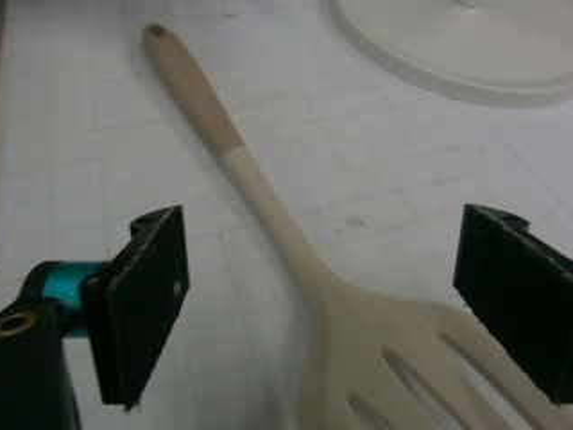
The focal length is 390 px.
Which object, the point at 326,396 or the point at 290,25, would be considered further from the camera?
the point at 290,25

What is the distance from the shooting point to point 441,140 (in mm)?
226

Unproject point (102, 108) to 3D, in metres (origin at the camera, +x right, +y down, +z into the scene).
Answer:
(-0.103, -0.060, 0.216)

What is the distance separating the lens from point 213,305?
6.28 inches

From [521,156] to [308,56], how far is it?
145 mm

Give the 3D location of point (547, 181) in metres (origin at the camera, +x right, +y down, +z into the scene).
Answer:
(0.143, -0.018, 0.215)

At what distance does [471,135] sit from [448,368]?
141 mm

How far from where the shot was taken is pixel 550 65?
0.258 metres

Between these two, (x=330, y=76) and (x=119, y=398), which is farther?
(x=330, y=76)

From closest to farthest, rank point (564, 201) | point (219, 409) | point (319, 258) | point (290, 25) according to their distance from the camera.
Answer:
point (219, 409)
point (319, 258)
point (564, 201)
point (290, 25)

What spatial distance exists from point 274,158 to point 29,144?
0.127 metres

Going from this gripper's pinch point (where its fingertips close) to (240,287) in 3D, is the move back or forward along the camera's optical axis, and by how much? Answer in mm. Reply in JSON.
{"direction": "forward", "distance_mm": 52}

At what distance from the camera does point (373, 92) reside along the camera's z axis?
0.803ft

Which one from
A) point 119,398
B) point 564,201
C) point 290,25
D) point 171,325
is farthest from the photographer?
point 290,25

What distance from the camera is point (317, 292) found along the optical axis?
165 millimetres

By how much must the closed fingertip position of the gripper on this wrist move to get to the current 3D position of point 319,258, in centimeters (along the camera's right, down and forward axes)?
(0.8, 1.3, 6.3)

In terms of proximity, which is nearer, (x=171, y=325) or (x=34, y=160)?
(x=171, y=325)

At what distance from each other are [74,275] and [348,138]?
0.171m

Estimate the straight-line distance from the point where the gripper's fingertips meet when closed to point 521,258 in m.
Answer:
0.053

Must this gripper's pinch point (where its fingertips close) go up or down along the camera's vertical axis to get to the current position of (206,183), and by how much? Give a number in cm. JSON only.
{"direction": "up", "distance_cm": 2.2}

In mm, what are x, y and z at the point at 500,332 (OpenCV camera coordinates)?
(46, 25, 84)

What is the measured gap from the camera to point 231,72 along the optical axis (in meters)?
0.244

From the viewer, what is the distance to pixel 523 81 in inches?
9.68

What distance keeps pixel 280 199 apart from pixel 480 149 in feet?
0.403

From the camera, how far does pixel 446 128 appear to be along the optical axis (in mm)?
232

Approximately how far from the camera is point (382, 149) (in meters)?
0.217

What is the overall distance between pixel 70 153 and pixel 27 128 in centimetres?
3.1
